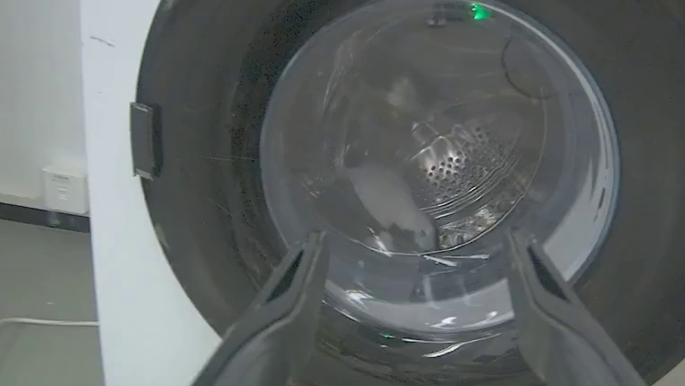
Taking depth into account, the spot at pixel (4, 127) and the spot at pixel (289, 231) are 94.1 cm apart.
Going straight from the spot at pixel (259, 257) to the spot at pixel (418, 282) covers 17.0 cm.
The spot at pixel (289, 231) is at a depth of 46.3 cm.
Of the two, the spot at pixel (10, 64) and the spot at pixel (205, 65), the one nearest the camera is the spot at pixel (205, 65).
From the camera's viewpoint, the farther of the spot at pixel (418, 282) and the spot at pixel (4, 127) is the spot at pixel (4, 127).
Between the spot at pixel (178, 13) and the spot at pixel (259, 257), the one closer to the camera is the spot at pixel (178, 13).
